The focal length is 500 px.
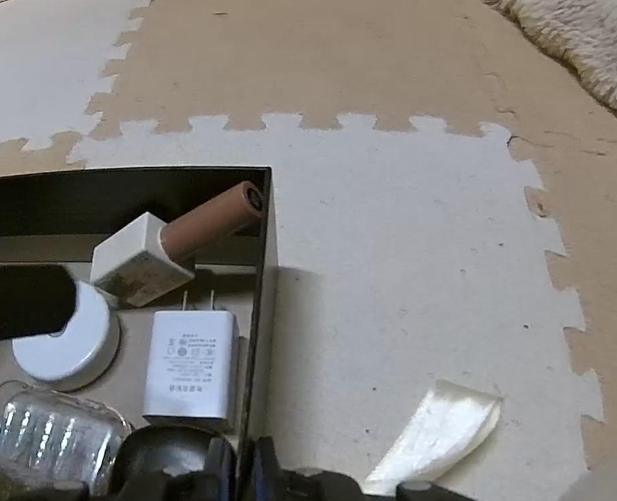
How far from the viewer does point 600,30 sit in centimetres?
31.6

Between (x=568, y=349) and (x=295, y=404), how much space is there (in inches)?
5.61

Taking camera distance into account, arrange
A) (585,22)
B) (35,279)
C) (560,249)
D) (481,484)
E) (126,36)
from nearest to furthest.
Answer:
(35,279) → (481,484) → (560,249) → (585,22) → (126,36)

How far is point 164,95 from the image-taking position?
1.104ft

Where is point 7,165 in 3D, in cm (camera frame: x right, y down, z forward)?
(-20.6, -6.7, 30.2)

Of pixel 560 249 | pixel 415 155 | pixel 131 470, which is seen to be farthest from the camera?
pixel 415 155

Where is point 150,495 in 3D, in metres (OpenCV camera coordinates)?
(-0.026, 0.040, 0.073)

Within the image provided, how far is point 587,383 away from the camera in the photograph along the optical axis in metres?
0.218

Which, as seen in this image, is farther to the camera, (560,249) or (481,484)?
(560,249)

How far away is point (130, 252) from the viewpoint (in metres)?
0.202

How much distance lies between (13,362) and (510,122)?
1.125 feet

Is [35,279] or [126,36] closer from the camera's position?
[35,279]

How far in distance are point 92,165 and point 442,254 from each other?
218 millimetres

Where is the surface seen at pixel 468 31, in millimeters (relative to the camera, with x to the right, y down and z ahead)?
(144, -195, 398)

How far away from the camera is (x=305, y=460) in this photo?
0.196m

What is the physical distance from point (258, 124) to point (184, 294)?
0.132 m

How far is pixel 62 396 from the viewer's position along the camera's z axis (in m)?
0.197

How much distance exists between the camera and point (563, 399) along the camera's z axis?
0.214m

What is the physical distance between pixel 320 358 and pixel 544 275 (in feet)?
0.438

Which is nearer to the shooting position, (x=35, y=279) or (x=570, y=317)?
(x=35, y=279)

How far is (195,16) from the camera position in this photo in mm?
406

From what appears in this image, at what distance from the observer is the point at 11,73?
14.73 inches

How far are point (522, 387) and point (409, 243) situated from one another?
0.309 ft
